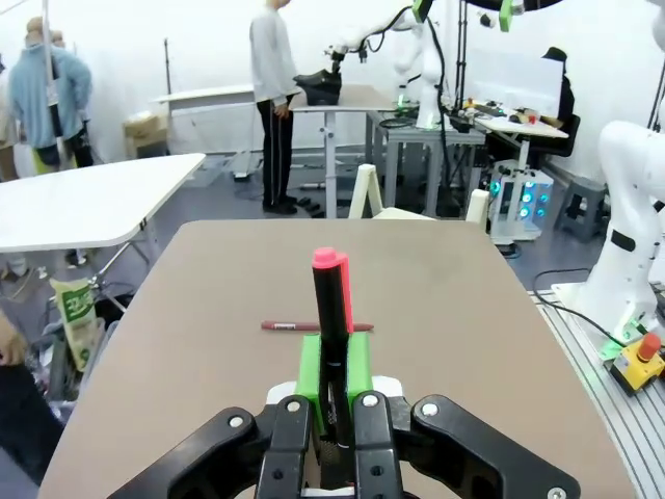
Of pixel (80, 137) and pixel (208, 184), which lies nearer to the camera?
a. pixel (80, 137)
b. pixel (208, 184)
a
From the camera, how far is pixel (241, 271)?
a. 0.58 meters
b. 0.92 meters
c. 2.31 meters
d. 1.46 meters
a
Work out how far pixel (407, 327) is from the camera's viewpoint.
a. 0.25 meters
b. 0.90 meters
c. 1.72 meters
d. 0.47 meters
d
